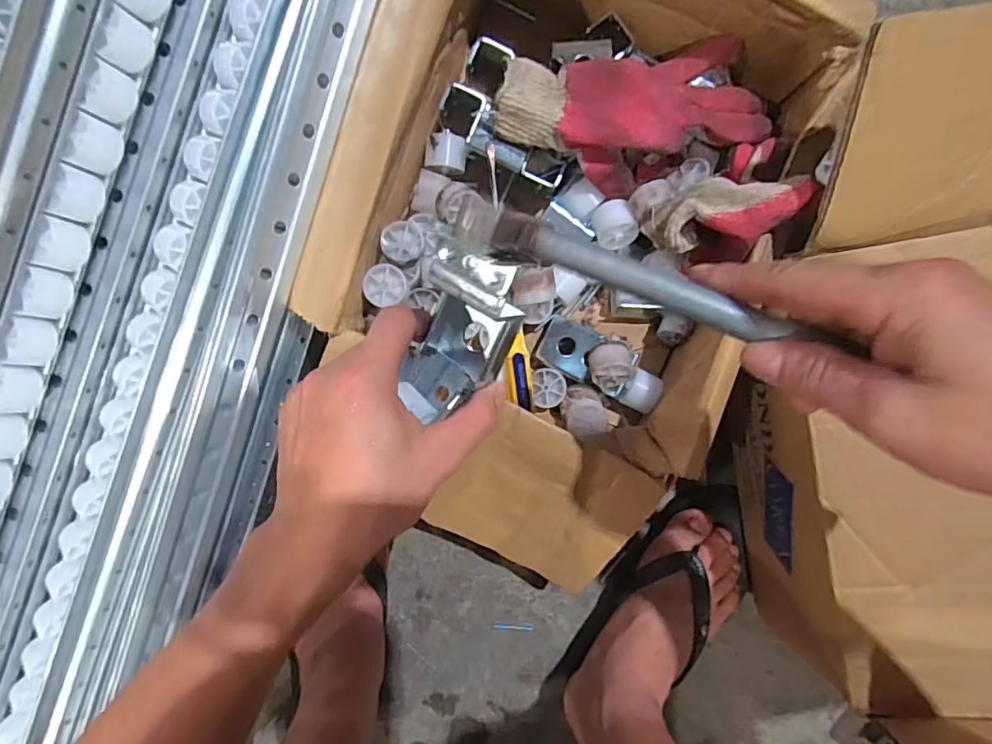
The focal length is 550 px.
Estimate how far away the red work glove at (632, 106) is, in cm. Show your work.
Edges: (496, 132), (763, 106)
Actual size ~ 20.8 cm
Size in pixels = sqrt((763 - 496)**2 + (132 - 106)**2) = 268 px
Depth = focal length * actual size / size in pixels = 550 * 20.8 / 268 = 42.7 cm
